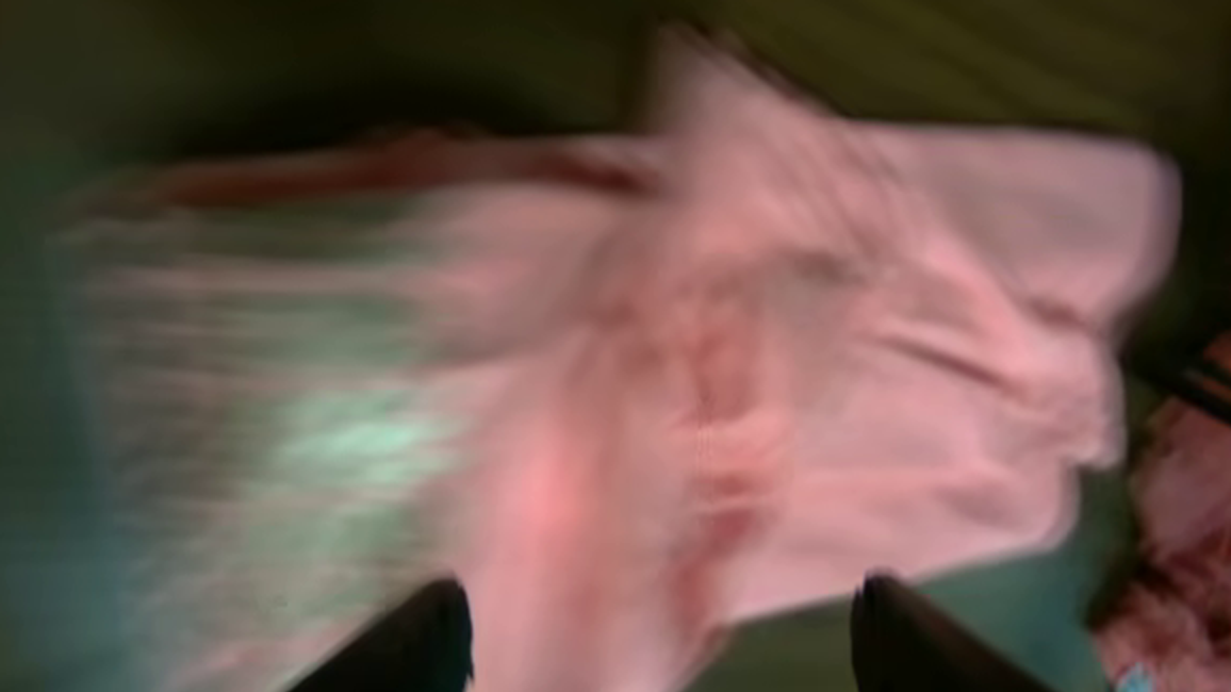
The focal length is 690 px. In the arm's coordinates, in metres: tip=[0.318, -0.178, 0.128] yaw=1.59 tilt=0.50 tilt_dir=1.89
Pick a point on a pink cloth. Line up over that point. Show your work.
Pink cloth: pixel (782, 373)
Where the gripper would land: (453, 348)
Gap right in the image ≈ 0.125 m
Gap up in the image ≈ -0.025 m
Image right, in the arm's axes = (cos(yaw), sin(yaw)) = (cos(1.59), sin(1.59)) = (-0.019, 1.000)
Image up, in the arm's axes = (-sin(yaw), cos(yaw)) = (-1.000, -0.019)
Move = gap right · image right + gap up · image up = 0.125 · (-0.019, 1.000) + (-0.025) · (-1.000, -0.019) = (0.023, 0.125) m
New position = tip + move = (0.318, -0.178) + (0.023, 0.125) = (0.341, -0.053) m
Length of the move = √(0.023² + 0.125²) = 0.127 m
Already lined up (within 0.02 m)? 0.127 ≥ 0.02, so no
